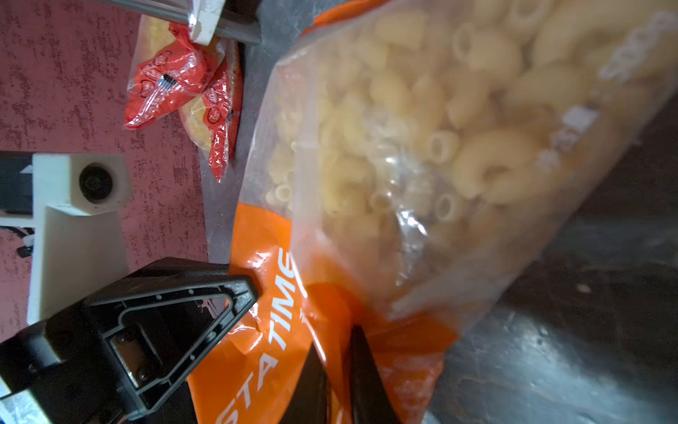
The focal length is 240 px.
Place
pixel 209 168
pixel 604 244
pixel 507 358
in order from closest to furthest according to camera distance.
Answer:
pixel 604 244
pixel 507 358
pixel 209 168

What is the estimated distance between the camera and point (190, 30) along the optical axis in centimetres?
23.0

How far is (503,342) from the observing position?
106 millimetres

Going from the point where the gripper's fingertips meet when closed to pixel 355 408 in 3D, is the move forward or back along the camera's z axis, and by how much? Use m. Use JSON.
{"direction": "back", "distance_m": 0.034}

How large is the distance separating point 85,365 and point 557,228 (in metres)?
0.221

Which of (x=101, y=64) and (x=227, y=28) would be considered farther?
(x=101, y=64)

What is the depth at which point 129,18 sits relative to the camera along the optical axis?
52.8 centimetres

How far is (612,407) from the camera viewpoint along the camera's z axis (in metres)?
0.082

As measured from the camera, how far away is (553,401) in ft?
0.310

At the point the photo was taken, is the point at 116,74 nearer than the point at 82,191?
No

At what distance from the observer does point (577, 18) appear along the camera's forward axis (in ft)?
0.219

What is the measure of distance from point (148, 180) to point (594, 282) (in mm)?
712

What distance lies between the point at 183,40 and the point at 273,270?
23.9 cm

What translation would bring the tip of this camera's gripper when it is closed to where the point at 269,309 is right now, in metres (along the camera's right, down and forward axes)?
(-0.037, 0.006, 0.044)

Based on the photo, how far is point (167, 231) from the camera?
581 millimetres

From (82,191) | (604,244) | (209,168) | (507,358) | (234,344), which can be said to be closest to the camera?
(604,244)

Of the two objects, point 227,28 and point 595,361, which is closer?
point 595,361

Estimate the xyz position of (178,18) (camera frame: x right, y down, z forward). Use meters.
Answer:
(-0.144, -0.162, 0.220)

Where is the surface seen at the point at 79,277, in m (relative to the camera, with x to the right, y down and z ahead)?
(-0.139, 0.036, 0.130)

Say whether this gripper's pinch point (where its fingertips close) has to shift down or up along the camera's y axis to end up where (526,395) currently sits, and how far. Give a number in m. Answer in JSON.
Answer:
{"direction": "down", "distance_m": 0.025}

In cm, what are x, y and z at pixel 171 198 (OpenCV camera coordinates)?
(-40.0, -1.9, 58.5)

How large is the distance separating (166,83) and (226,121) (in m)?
0.072

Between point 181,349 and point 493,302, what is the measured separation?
7.05 inches

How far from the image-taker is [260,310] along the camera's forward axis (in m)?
0.145

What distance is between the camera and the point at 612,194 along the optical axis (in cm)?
7.7

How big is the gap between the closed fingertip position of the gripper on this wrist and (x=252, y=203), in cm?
8.5

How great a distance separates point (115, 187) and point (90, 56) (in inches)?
22.77
